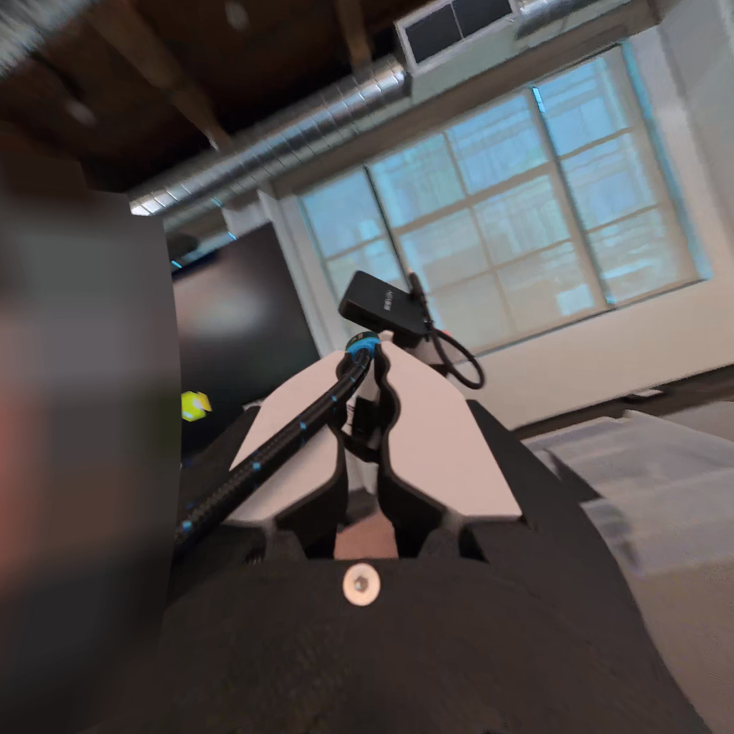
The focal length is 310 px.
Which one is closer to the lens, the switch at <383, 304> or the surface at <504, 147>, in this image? the switch at <383, 304>
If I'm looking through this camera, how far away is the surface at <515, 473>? around 0.07 m
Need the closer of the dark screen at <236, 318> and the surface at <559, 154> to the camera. the dark screen at <236, 318>
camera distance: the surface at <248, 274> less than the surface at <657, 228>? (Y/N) Y
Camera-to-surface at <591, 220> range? around 2.70 m
